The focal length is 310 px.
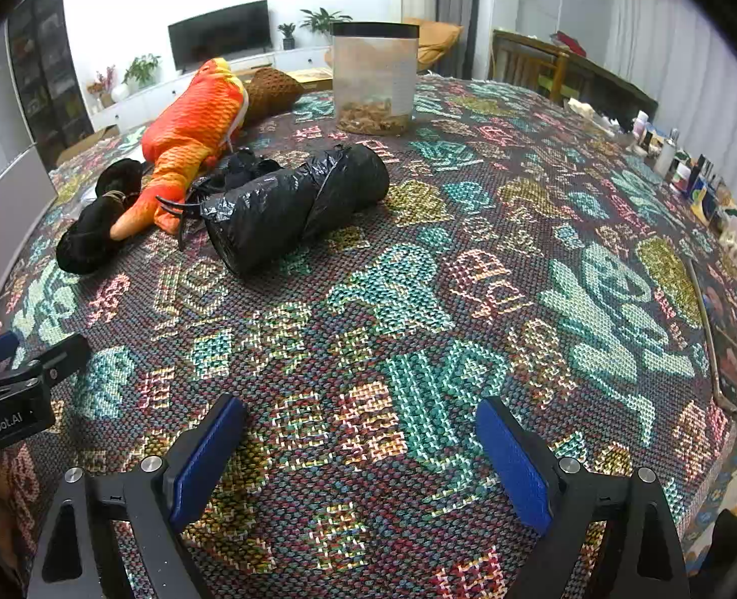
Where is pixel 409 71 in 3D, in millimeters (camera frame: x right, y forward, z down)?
(41, 235, -217)

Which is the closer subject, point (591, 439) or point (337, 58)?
point (591, 439)

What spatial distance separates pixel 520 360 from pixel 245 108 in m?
0.304

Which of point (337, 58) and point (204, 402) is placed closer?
point (204, 402)

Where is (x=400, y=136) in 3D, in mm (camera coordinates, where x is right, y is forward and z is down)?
(33, 275, -160)

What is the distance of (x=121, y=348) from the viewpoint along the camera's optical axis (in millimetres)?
126

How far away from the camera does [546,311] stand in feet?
0.470

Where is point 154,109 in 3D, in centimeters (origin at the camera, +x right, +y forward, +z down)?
(-184.4, 186.2, -170.4)

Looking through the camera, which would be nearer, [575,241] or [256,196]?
[256,196]

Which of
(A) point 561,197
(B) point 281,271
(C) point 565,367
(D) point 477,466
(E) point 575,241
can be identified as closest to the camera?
(D) point 477,466

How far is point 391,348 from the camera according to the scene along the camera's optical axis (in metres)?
0.131

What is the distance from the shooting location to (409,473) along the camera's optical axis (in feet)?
0.319

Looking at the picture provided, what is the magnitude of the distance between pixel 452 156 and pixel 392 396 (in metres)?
0.220

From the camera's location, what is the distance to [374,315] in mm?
142

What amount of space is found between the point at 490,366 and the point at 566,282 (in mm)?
82

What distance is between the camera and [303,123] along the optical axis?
0.300 m

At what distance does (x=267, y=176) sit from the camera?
5.75 inches

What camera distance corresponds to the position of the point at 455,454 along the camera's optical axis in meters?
0.101

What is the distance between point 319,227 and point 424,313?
7.3 centimetres

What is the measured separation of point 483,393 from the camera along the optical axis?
118 millimetres

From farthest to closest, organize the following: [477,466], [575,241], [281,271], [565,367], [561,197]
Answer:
[561,197]
[575,241]
[281,271]
[565,367]
[477,466]

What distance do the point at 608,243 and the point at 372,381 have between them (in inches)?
8.59

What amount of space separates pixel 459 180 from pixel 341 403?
188 mm
